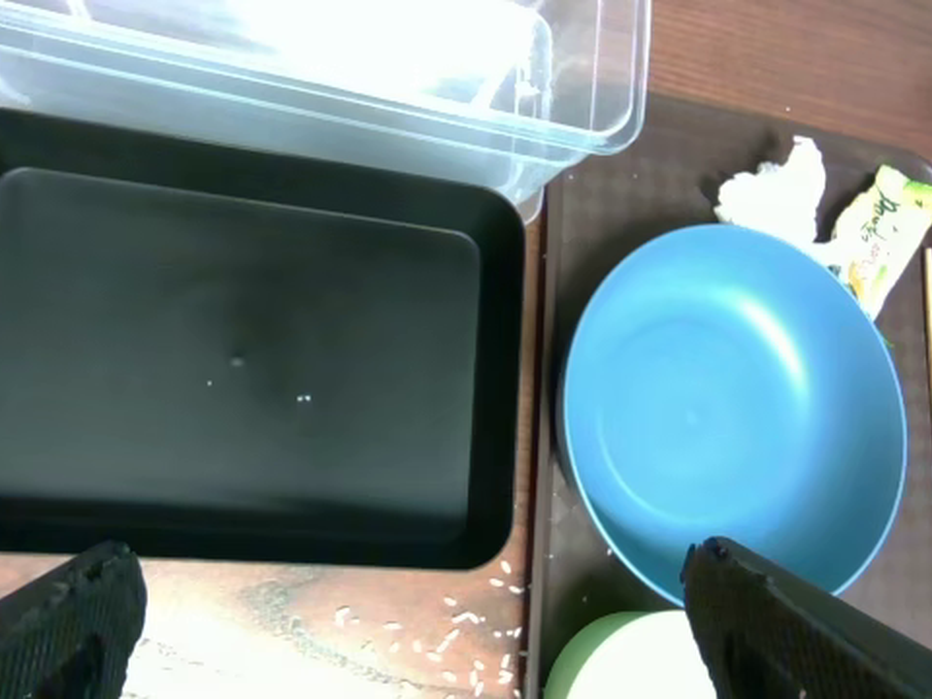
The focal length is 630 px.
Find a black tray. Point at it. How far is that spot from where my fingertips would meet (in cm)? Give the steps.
Where the fingertips would meet: at (404, 573), depth ≈ 9.5 cm
Black tray: at (214, 350), depth ≈ 31.2 cm
Forward = object depth − fingertip depth = 31.2 − 9.5 = 21.7 cm
Right of the fingertips ≈ -9.6 cm
Down from the fingertips ≈ -3.4 cm
Straight-line distance = √(forward² + right² + down²) = √(21.7² + (-9.6)² + (-3.4)²) = 24.0 cm
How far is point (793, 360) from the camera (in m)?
0.371
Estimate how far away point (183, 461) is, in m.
0.301
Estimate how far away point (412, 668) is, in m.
0.311
